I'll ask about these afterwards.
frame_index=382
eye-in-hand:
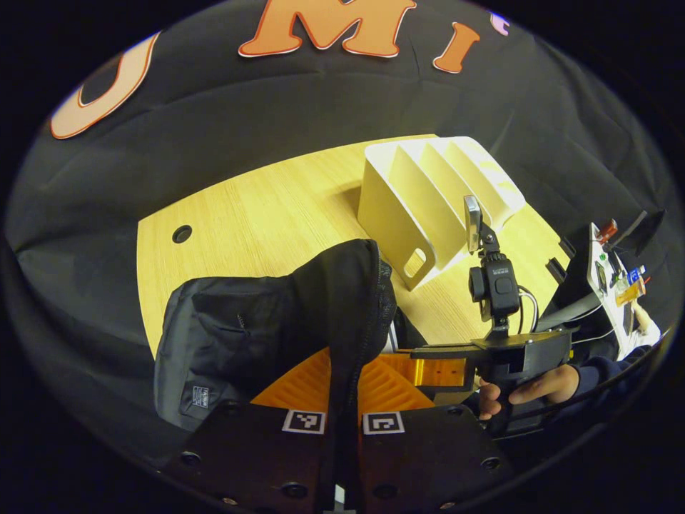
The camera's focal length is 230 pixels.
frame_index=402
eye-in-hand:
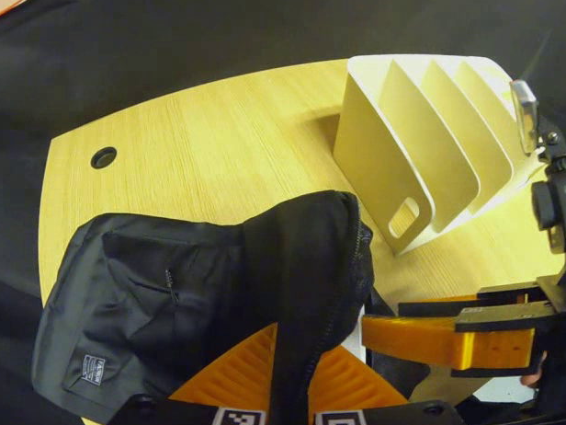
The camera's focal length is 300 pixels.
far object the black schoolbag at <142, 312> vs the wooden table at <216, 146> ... the wooden table
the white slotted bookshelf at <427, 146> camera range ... 36.5 cm
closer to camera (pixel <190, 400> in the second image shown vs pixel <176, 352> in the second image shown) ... pixel <190, 400> in the second image shown
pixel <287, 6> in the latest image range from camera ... 43.0 cm
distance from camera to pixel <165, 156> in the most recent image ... 48.7 cm
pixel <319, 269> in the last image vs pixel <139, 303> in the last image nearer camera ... pixel <319, 269> in the last image
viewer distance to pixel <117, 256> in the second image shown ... 28.7 cm
